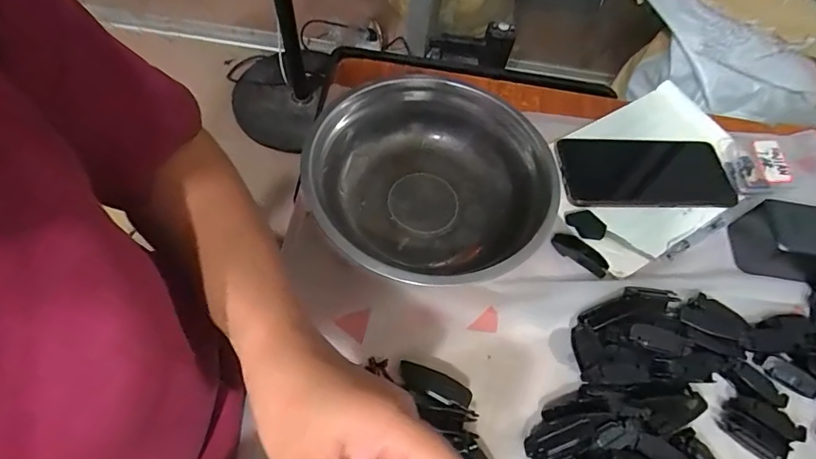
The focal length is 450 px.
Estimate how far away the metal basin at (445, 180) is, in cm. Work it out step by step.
Edge pixels: (300, 179), (559, 179)
Physical size parallel to the image plane ≈ 22.3 cm
Size in the image = 559 - 300 = 259 px
Depth = focal length · physical size / size in the image = 450 · 22.3 / 259 = 38.7 cm
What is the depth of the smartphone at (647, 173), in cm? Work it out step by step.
Edge pixels: (561, 173), (727, 174)
Physical size parallel to the image plane ≈ 16.5 cm
Size in the image = √((727 - 561)² + (174 - 173)²) = 166 px
Depth = focal length · physical size / size in the image = 450 · 16.5 / 166 = 44.7 cm
